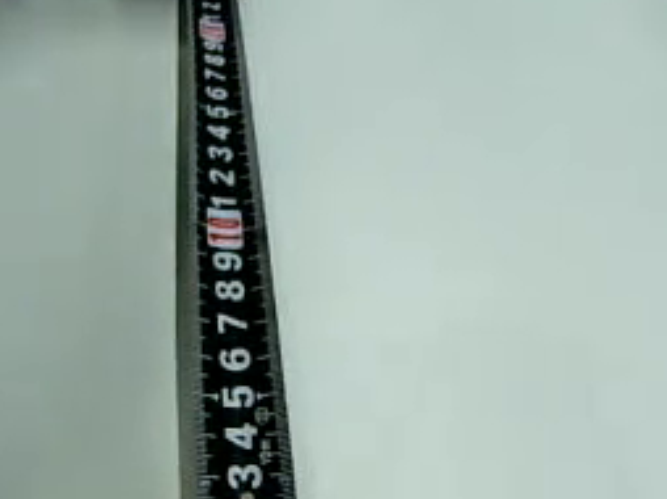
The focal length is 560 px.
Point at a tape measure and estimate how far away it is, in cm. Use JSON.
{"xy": [240, 476], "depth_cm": 13.0}
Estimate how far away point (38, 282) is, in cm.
16.0
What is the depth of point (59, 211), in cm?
17.1
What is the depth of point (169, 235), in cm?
16.9
